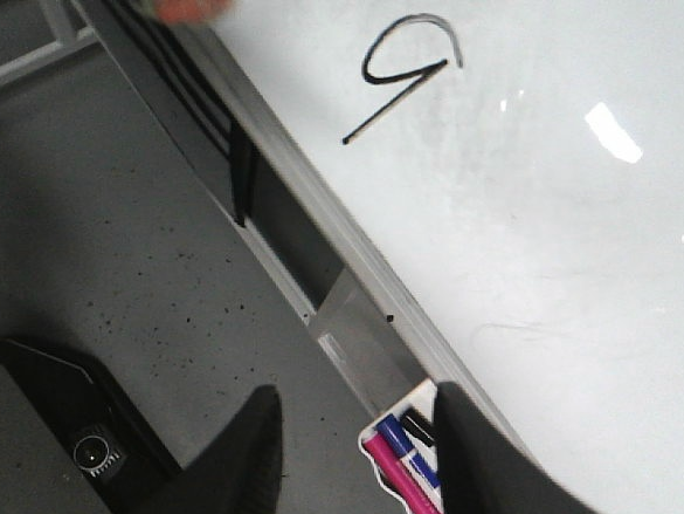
Would the hand remain short of the marker at column 423, row 509 following a 10 centimeters forward move along its axis? Answer yes or no. -> Yes
How far to the side of the end effector does the marker at column 423, row 509 lie? -> Right 5 centimeters
Relative to the claw's center line in the wrist camera, how far up or down is the marker at column 423, row 509? -> Down 24 centimeters
